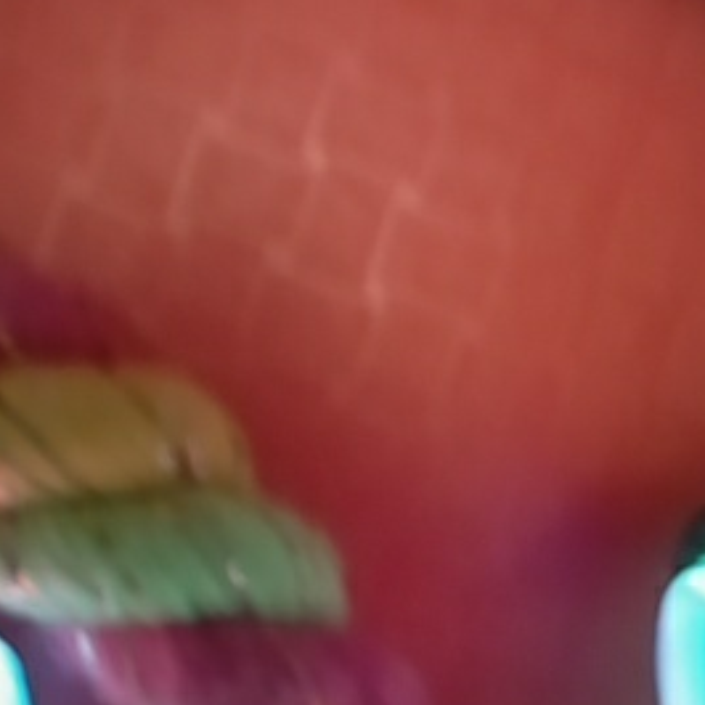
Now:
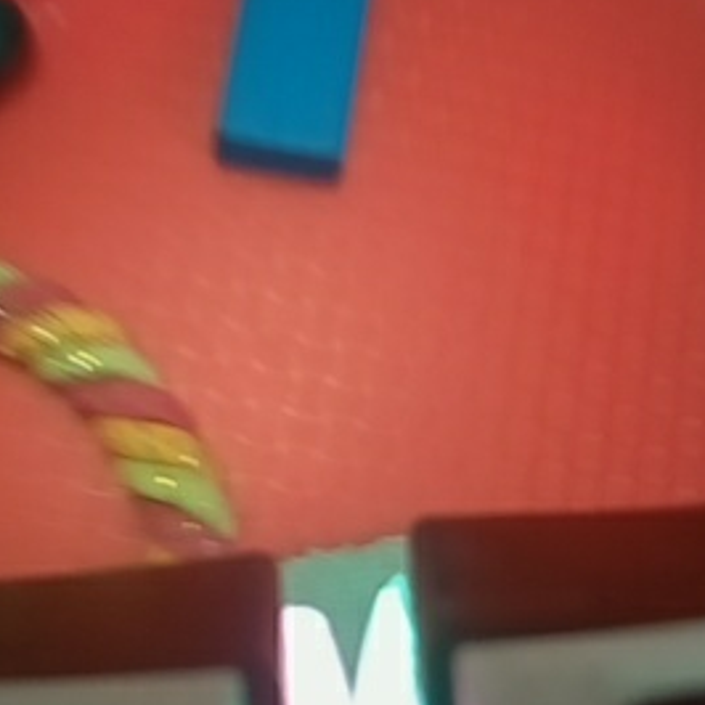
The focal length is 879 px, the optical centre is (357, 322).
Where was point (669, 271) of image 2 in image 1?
out of view
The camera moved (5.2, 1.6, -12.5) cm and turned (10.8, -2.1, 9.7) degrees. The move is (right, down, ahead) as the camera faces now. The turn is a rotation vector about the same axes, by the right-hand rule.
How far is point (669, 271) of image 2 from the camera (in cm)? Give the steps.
In image 1: out of view, so can't triangulate
Depth ≈ 22.2 cm
